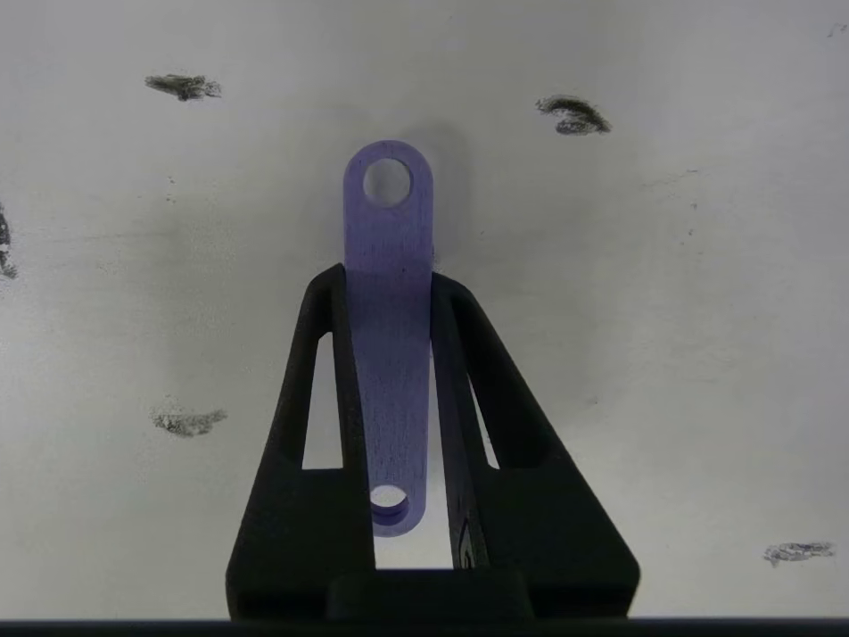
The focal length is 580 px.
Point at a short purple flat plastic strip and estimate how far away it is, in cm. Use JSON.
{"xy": [388, 254], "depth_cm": 11.6}
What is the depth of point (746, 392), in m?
0.143
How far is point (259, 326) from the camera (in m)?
0.138
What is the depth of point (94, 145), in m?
0.128
